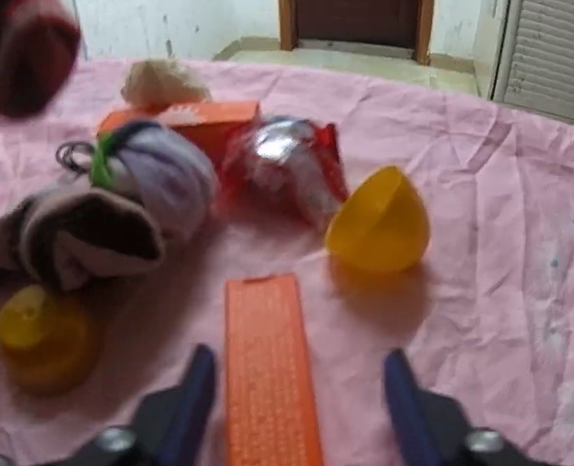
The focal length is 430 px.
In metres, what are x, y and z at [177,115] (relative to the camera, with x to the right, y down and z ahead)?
(-0.061, -0.066, 0.228)

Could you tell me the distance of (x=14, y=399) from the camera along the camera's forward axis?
0.126 meters

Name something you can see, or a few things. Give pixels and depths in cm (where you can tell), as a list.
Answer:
- yellow cap [44,338]: 12.3 cm
- long orange box [274,439]: 9.7 cm
- crumpled cream paper ball [163,81]: 23.3 cm
- pink tablecloth [536,377]: 12.6 cm
- black cable [72,157]
- yellow half shell [379,230]: 15.3 cm

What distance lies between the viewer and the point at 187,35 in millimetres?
1986

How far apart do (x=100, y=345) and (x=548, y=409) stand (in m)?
0.161

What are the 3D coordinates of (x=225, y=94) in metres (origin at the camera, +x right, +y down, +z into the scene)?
(-0.044, -0.099, 0.294)

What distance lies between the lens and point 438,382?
13.0cm

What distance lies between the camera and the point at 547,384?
0.124 metres

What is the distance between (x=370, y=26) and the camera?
2362 millimetres

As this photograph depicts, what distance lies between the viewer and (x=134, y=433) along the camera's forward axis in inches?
3.07

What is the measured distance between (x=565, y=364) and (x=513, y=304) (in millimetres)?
33

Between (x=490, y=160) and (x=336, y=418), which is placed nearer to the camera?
(x=336, y=418)

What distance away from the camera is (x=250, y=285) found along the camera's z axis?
0.134 m

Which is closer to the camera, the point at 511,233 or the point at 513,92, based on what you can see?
the point at 511,233

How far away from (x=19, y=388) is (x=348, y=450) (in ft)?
0.393

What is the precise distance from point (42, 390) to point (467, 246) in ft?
0.586

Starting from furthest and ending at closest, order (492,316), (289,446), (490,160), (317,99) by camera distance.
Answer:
(317,99), (490,160), (492,316), (289,446)

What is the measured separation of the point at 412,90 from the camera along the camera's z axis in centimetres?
27.1
